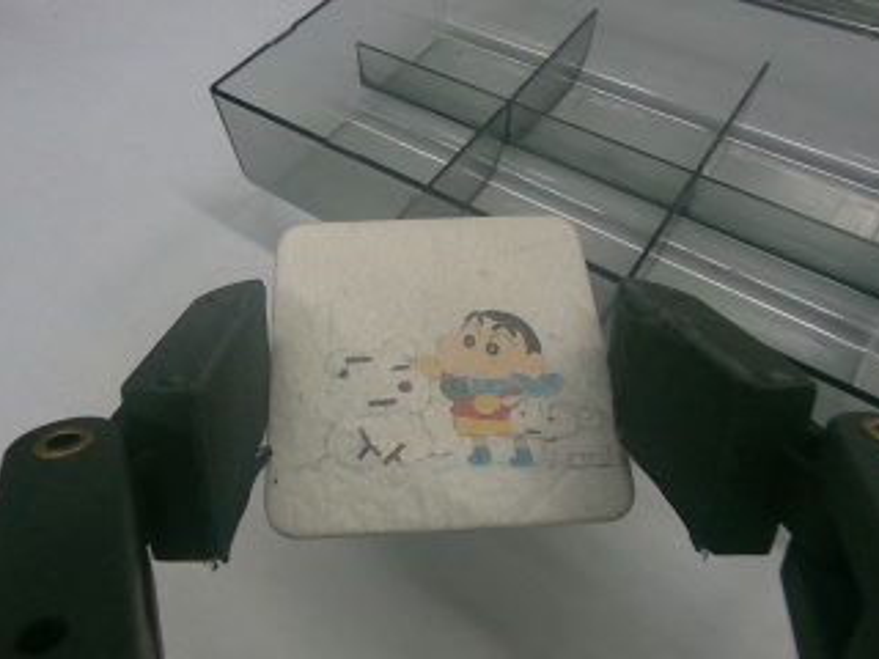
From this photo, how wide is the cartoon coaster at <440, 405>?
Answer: ~5.0 cm
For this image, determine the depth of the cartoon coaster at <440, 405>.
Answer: ~8.7 cm
